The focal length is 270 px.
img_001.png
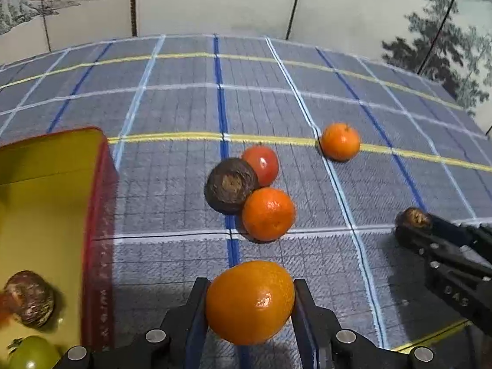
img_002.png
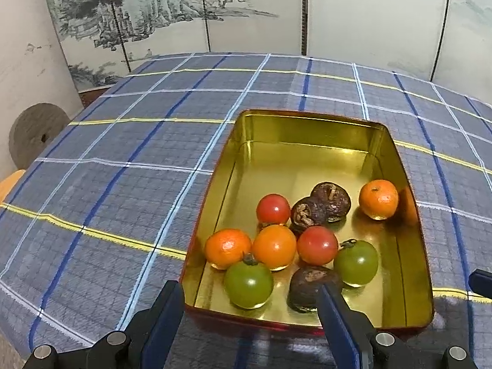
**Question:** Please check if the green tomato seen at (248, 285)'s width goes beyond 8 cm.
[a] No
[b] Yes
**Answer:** [a] No

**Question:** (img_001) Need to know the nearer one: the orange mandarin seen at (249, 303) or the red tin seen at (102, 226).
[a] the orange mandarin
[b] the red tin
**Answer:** [a] the orange mandarin

